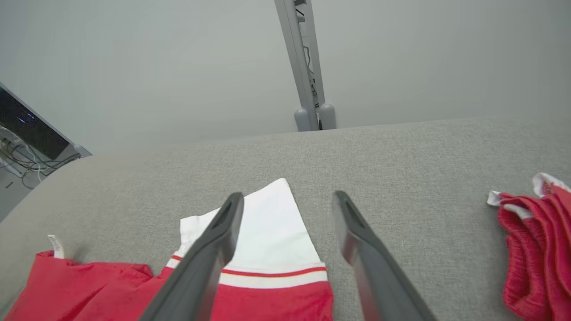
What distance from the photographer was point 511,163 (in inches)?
8.67

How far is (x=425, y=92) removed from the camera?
0.502 m

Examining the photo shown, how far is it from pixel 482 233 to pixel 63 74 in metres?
0.976

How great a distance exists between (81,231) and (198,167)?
0.623 ft

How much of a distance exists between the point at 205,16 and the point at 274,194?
0.412 metres

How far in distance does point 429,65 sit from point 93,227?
671mm

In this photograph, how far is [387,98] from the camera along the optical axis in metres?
0.534

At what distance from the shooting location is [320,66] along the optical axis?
50.6cm

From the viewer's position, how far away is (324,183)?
257 millimetres

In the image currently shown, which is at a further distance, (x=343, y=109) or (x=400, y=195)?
(x=343, y=109)

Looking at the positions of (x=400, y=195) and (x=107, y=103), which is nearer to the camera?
(x=400, y=195)

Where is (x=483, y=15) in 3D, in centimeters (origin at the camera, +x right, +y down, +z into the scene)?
(35.2, -25.4, 36.5)

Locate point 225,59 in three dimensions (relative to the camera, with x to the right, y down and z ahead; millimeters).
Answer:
(-139, -236, 518)

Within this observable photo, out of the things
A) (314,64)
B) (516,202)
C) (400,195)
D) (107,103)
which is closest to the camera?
(516,202)

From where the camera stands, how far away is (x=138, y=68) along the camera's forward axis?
56.8 cm

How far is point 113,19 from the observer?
472 millimetres

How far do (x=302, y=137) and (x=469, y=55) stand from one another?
39.1cm

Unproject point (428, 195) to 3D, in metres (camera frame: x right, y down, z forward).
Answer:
(0.146, 0.036, 0.217)

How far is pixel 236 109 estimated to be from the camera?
24.60 inches

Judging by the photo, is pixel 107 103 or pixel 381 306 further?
pixel 107 103

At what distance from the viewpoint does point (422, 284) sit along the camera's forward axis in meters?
0.168

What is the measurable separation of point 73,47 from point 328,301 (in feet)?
2.608

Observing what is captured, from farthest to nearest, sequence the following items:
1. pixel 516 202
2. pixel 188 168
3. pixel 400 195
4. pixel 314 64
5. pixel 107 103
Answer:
1. pixel 107 103
2. pixel 314 64
3. pixel 188 168
4. pixel 400 195
5. pixel 516 202
